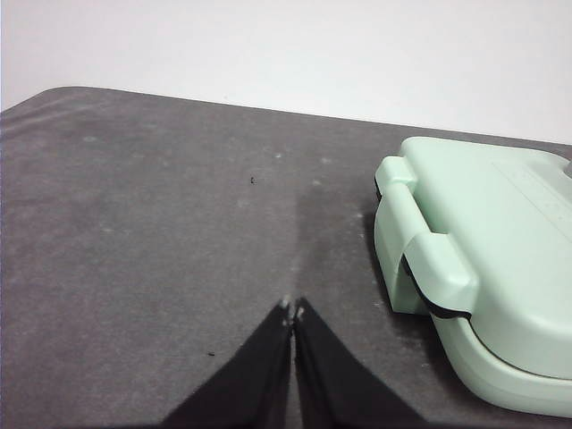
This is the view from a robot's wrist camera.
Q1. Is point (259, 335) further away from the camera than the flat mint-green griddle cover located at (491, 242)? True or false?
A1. False

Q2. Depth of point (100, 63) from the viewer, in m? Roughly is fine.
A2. About 0.66 m from the camera.

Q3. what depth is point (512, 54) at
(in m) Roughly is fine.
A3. Somewhere near 0.66 m.

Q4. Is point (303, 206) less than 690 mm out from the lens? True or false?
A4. True

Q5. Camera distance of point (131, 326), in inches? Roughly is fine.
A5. Maybe 11 in.

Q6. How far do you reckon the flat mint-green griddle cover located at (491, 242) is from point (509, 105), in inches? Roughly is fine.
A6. It comes to 22 in.

